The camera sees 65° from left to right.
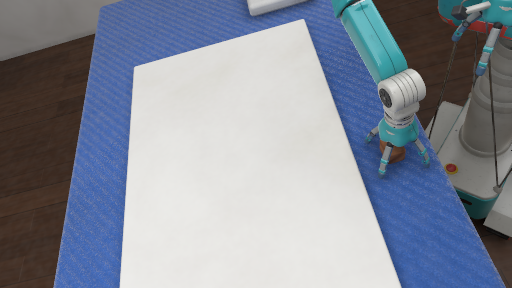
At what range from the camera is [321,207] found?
36.24 inches

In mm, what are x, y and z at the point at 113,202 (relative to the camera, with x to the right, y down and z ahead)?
(-381, 157, 1082)

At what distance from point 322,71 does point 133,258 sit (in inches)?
28.08

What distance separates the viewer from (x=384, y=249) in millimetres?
834

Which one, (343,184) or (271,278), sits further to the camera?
(343,184)

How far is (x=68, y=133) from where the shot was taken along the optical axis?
2.400 metres

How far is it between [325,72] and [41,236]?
1650 millimetres

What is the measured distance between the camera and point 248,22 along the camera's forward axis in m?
1.405

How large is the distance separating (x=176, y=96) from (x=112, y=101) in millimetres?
238

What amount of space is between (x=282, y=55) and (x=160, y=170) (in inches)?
19.98

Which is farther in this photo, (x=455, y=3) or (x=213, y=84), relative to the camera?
(x=213, y=84)

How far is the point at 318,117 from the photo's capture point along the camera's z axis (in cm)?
107.3

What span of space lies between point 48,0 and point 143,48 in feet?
5.658

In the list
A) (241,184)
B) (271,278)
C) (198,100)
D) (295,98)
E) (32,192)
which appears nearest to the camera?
(271,278)

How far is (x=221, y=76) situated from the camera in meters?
1.253

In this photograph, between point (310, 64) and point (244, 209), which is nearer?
point (244, 209)

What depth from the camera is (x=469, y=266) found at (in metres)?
0.793

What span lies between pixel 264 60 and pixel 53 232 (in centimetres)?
145.1

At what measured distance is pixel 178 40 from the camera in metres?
1.436

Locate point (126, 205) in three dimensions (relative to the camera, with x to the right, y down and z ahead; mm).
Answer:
(-336, 159, 1048)

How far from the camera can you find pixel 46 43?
2977mm

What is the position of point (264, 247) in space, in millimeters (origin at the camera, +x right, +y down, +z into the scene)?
(19, 229, 896)

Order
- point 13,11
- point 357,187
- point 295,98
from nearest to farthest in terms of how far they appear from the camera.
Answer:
point 357,187 → point 295,98 → point 13,11
